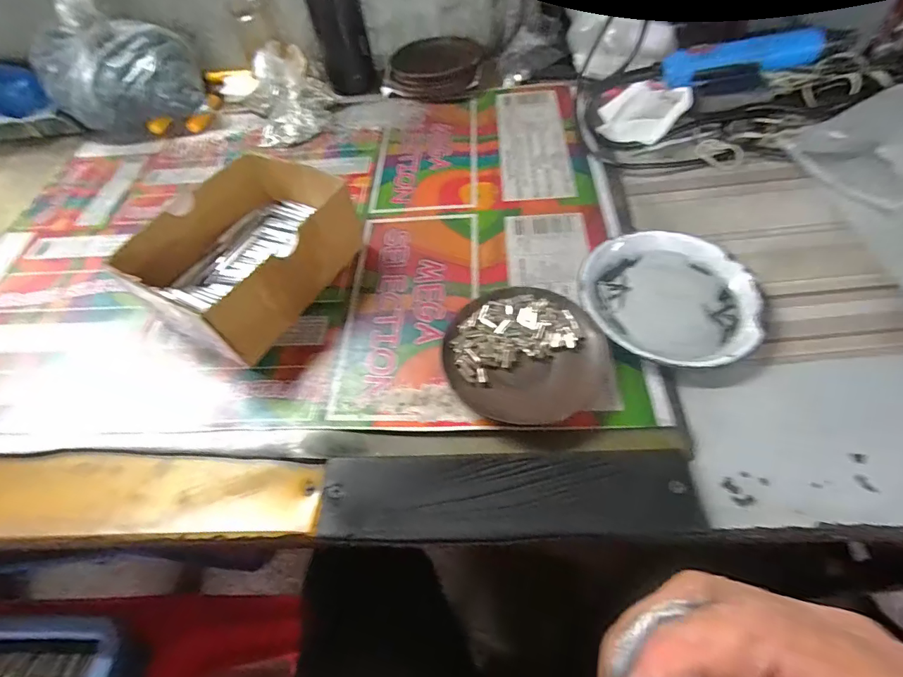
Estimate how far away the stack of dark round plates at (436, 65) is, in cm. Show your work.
Edges: (385, 71), (482, 71)
Actual size ≈ 12.4 cm
Size in the image = 482 - 385 = 97 px
Focal length ≈ 440 px
Depth = focal length * actual size / size in the image = 440 * 12.4 / 97 = 56.2 cm
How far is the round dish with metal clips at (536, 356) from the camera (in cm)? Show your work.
Edges: (441, 356), (610, 356)
Actual size ≈ 12.5 cm
Size in the image = 610 - 441 = 169 px
Depth = focal length * actual size / size in the image = 440 * 12.5 / 169 = 32.5 cm
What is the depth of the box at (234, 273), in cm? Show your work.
Edges: (319, 169), (173, 326)
Actual size ≈ 18.2 cm
Size in the image = sqrt((319 - 173)^2 + (326 - 169)^2) = 214 px
Depth = focal length * actual size / size in the image = 440 * 18.2 / 214 = 37.4 cm
